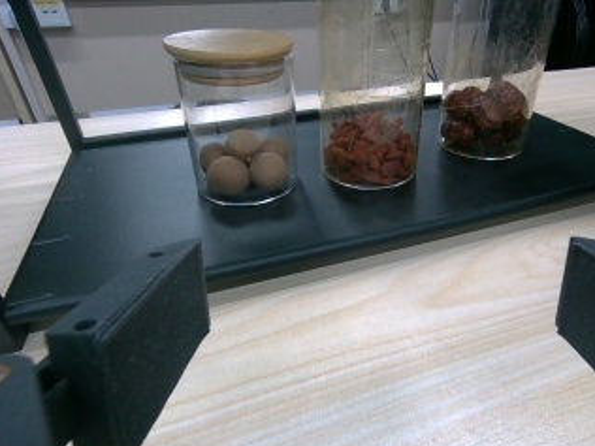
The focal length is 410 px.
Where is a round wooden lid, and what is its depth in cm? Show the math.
Position in the image: (228, 46)
Endpoints: (164, 47), (292, 47)
Span in the image = 292 - 164 = 128 px
Physical span ≈ 6.2 cm
Depth = focal length · physical span / span in the image = 410 · 6.2 / 128 = 19.9 cm
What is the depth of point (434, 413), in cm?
14.0
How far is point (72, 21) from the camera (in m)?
1.293
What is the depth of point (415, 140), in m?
0.255
